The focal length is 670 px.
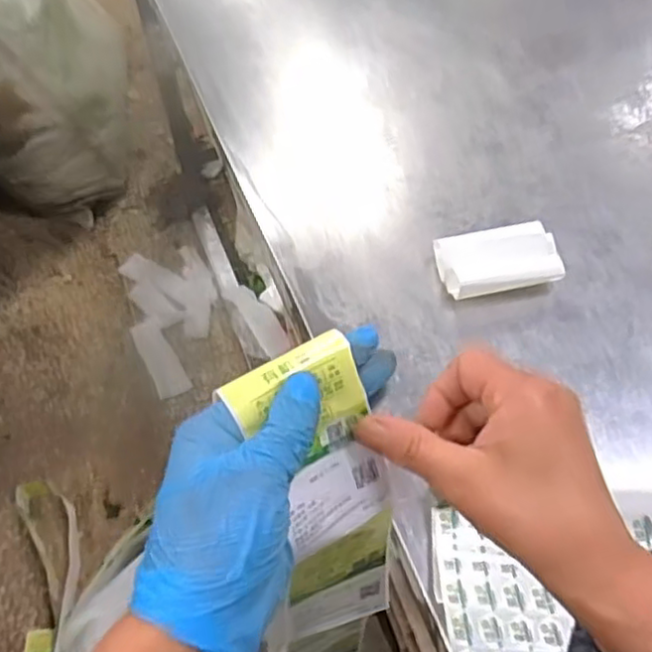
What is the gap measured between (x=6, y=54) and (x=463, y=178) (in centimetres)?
124.0

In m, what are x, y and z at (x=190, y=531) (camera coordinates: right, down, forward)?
(-0.050, 0.076, 0.249)

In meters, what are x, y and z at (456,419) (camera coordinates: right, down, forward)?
(0.065, 0.047, 0.340)

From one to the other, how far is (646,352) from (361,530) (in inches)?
15.85

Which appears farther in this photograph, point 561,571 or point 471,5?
point 471,5

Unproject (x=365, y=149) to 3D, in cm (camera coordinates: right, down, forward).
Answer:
(4.7, -21.3, 80.5)

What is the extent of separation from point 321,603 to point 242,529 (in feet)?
0.486

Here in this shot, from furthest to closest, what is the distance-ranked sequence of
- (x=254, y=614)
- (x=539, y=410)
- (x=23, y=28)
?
(x=23, y=28) > (x=539, y=410) > (x=254, y=614)

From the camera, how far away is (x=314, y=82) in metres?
0.887

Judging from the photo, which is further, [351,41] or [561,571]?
[351,41]

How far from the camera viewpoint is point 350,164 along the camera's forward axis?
31.09 inches

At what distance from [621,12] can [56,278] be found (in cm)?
134.7

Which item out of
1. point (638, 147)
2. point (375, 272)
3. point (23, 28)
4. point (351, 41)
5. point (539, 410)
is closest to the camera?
point (539, 410)

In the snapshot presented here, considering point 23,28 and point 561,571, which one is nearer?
point 561,571

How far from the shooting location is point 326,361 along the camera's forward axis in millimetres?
300

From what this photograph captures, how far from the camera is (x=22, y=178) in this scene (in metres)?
1.696

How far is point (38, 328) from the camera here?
1581mm

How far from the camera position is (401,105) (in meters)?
0.856

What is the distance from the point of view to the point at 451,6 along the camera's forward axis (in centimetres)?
99.5

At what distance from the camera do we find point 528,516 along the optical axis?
28.7 centimetres

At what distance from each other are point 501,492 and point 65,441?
4.252ft

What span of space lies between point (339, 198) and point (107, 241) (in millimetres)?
1183

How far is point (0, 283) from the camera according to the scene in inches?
65.16
